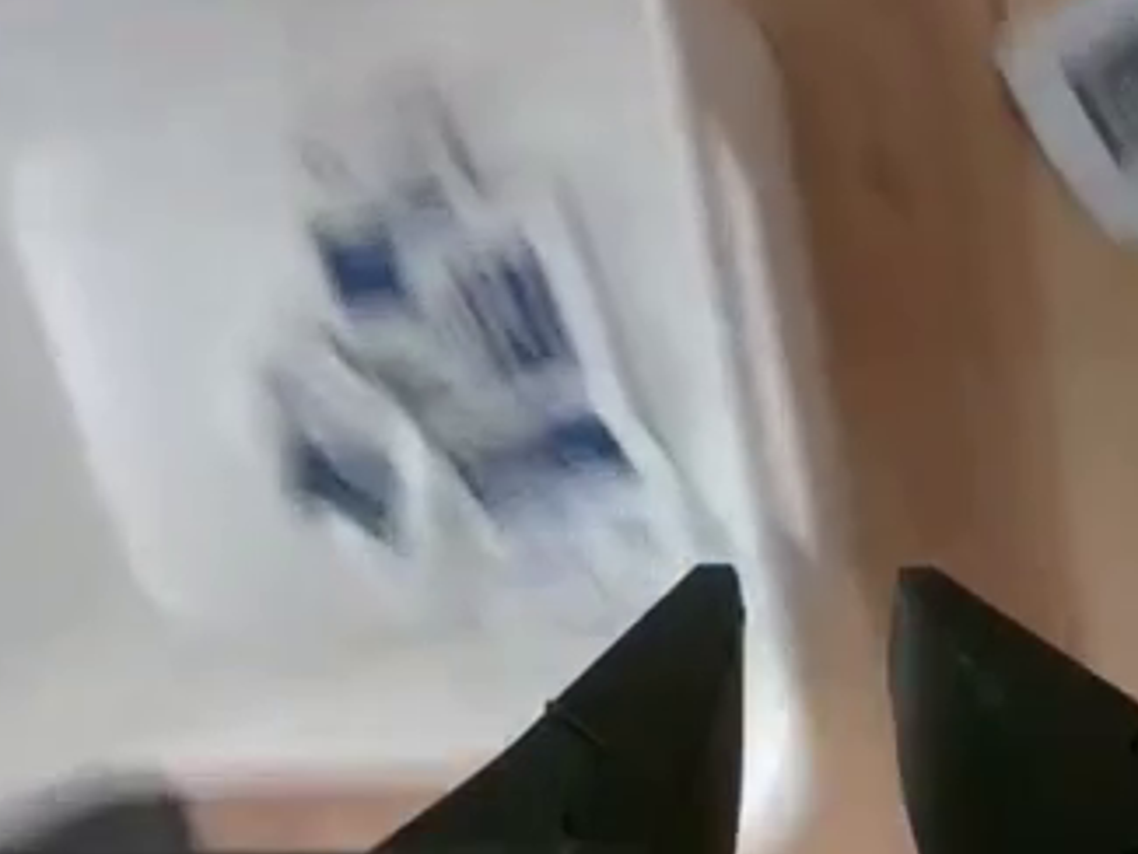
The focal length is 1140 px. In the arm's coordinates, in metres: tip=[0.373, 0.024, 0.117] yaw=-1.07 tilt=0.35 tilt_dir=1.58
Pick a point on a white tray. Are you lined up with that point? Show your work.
White tray: pixel (138, 323)
Where the gripper would land: (973, 434)
Offset right in the image ≈ -0.181 m
Offset up in the image ≈ 0.018 m
Image right, in the arm's axes = (cos(yaw), sin(yaw)) = (cos(-1.07), sin(-1.07)) = (0.480, -0.877)
Image up, in the arm's axes = (-sin(yaw), cos(yaw)) = (0.877, 0.480)
Move = offset right · image right + offset up · image up = -0.181 · (0.480, -0.877) + 0.018 · (0.877, 0.480) = (-0.071, 0.167) m
Target = tip + move = (0.373, 0.024) + (-0.071, 0.167) = (0.302, 0.191) m
Length of the move = √((-0.071)² + 0.167²) = 0.181 m
Lined up (within 0.02 m)? 0.181 ≥ 0.02, so no
